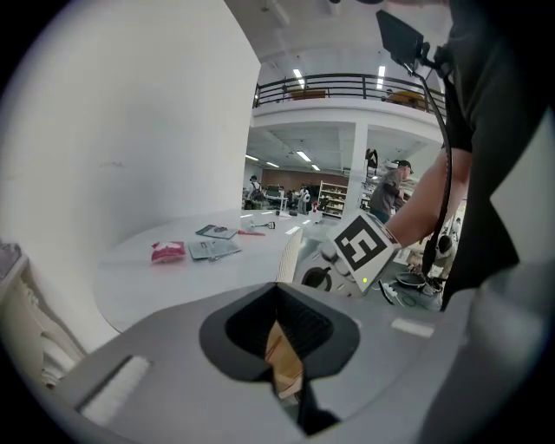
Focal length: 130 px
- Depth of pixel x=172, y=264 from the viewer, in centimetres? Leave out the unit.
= 27.3
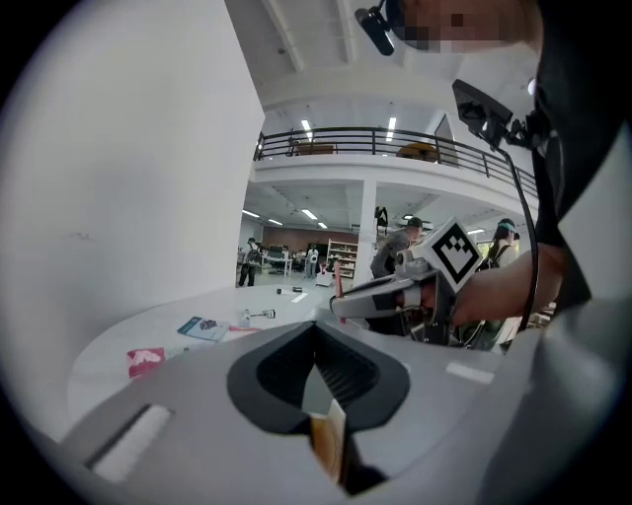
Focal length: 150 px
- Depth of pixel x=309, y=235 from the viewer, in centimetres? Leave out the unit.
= 565.3
